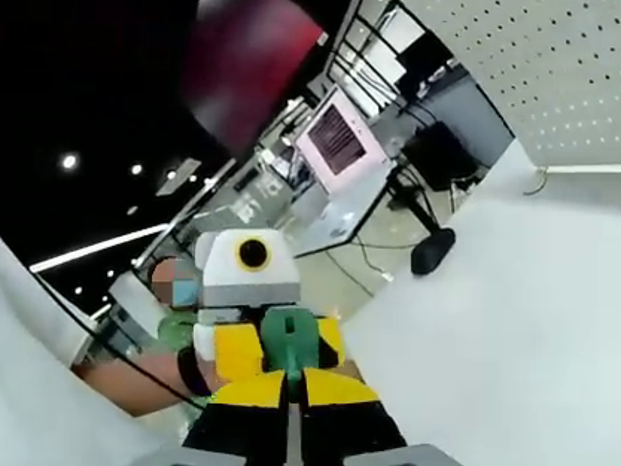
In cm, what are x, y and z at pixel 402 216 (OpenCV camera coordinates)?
(93.5, -16.1, 309.3)

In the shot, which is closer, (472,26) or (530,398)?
(530,398)

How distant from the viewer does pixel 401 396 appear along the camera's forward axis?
325 mm

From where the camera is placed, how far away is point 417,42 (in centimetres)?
235.4

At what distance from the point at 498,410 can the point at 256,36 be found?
77.3 cm

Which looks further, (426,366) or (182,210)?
(182,210)

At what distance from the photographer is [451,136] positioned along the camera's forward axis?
7.483 ft

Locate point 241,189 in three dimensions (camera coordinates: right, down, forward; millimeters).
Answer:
(-1268, -800, 5717)

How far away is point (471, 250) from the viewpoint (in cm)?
44.2

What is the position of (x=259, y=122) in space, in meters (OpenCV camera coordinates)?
(-0.136, -0.300, 0.812)

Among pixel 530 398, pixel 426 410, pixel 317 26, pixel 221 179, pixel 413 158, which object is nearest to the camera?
pixel 530 398

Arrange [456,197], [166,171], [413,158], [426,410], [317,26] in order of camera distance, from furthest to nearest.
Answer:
[166,171] > [413,158] > [456,197] > [317,26] > [426,410]

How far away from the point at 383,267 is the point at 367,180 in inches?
76.72

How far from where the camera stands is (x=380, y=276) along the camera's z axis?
2.553 meters

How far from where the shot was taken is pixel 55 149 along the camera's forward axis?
243.6 centimetres

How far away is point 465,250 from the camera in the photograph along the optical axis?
1.500 ft

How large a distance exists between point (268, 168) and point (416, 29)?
3523 mm

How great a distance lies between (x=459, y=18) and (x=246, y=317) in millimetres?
435

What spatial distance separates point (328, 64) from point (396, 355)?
676.5 centimetres

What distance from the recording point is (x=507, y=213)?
42.6 cm

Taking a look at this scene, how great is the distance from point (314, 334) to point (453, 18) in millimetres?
427

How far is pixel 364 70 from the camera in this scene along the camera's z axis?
5439 millimetres

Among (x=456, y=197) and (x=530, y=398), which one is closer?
(x=530, y=398)
